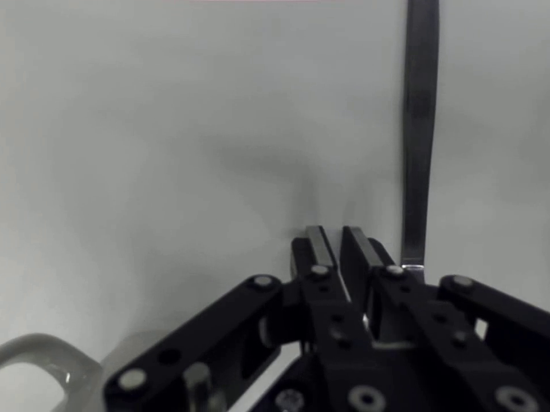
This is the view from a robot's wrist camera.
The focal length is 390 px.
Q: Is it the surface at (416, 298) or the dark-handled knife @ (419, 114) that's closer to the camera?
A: Measured from the camera, the closer of the surface at (416, 298) and the dark-handled knife @ (419, 114) is the surface at (416, 298).
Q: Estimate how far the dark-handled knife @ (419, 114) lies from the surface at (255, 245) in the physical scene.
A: Taking depth into account, the surface at (255, 245) and the dark-handled knife @ (419, 114) are 86 mm apart.
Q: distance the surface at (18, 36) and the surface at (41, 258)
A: Between the surface at (18, 36) and the surface at (41, 258), the distance is 95 mm.
